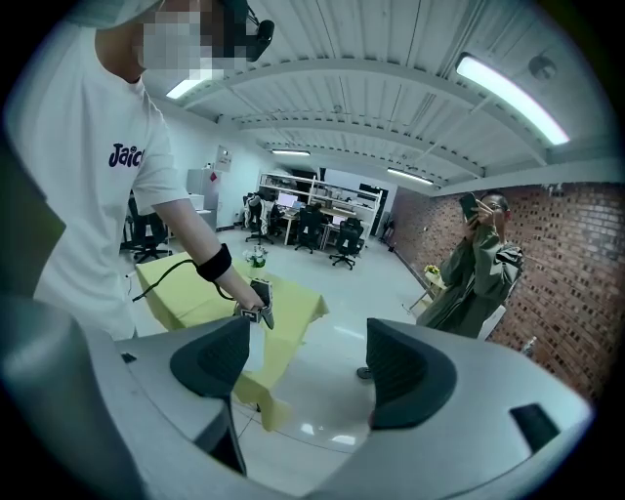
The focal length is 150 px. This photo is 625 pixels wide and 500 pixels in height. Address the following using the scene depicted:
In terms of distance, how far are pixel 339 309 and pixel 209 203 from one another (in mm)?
3161

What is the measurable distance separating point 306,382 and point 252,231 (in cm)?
389.5

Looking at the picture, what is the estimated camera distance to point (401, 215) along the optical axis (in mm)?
5463

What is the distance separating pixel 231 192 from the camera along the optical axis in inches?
144.19

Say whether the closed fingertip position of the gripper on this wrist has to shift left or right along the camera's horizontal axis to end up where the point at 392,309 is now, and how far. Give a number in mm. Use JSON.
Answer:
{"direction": "right", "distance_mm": 1332}

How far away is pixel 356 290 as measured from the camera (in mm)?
2401

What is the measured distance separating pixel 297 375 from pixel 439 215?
4449 mm

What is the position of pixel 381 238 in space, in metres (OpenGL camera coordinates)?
(3.293, 0.369, -6.197)

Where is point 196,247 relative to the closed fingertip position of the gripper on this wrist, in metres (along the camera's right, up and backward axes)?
(-0.258, 0.052, -0.199)

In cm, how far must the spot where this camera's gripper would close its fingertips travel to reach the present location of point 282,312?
61.8

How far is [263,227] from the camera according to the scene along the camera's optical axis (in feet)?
10.440

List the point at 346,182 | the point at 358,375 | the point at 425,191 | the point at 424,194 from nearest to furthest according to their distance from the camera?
the point at 358,375 < the point at 425,191 < the point at 424,194 < the point at 346,182

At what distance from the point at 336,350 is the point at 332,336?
0.167 m

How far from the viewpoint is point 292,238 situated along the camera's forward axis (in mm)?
4024

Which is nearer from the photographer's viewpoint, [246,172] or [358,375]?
[358,375]

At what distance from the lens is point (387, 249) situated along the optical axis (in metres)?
5.873

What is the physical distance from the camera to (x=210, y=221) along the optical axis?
114.15 inches

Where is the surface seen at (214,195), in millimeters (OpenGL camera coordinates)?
(-1989, 1095, -2764)

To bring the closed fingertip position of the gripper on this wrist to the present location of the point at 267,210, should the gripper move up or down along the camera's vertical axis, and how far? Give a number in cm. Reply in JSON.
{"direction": "up", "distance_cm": 85.6}

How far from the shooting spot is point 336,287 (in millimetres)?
2368

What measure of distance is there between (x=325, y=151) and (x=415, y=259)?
4.104 metres

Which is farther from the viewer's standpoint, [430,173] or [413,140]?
[430,173]

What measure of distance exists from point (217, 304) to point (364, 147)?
4.061 meters

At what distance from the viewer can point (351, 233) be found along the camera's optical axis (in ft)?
9.396

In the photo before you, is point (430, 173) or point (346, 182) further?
point (346, 182)

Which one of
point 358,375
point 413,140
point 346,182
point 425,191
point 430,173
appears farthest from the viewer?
point 346,182

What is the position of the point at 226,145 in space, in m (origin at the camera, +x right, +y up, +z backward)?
(-1.971, 2.472, -2.892)
